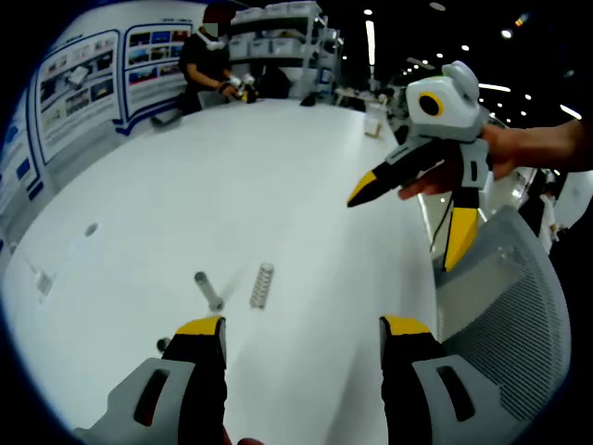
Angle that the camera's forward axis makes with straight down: 48°
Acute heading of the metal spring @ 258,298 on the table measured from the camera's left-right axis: 80°
